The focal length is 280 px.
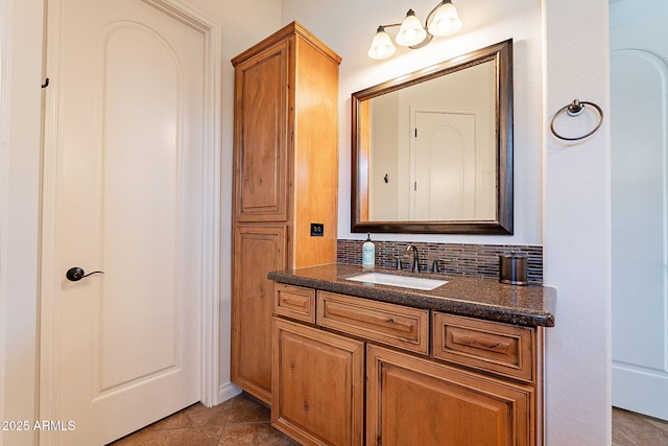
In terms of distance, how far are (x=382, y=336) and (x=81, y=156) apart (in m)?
1.65

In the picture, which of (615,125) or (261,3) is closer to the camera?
(615,125)

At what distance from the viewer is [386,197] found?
175 centimetres

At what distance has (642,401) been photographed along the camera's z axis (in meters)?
1.63

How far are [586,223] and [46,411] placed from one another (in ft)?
7.88

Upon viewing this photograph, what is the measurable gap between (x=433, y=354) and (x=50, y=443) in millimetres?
1745

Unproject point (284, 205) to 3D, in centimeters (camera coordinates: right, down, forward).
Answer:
(-29, -10, 164)

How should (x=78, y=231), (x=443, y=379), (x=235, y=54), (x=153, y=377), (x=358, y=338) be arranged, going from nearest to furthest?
(x=443, y=379), (x=358, y=338), (x=78, y=231), (x=153, y=377), (x=235, y=54)

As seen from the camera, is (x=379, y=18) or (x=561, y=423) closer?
(x=561, y=423)

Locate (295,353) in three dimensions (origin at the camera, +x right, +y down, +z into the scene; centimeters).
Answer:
(-19, 63, 137)

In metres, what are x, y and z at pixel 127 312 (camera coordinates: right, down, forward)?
(-1.13, 0.49, 1.55)

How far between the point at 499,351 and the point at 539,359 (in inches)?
3.8

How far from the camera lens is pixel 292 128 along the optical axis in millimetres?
1619

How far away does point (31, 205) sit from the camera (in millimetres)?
1066

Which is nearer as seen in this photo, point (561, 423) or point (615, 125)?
point (561, 423)

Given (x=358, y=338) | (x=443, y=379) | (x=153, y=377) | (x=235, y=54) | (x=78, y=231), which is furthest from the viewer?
(x=235, y=54)

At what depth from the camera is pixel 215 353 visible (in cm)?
185

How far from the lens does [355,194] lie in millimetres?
1828

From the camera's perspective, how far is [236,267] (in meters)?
1.91

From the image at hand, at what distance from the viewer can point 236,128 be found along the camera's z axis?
6.43ft

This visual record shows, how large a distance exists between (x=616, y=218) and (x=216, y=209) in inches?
98.7

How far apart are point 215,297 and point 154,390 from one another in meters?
0.59

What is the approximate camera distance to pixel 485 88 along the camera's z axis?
1389mm
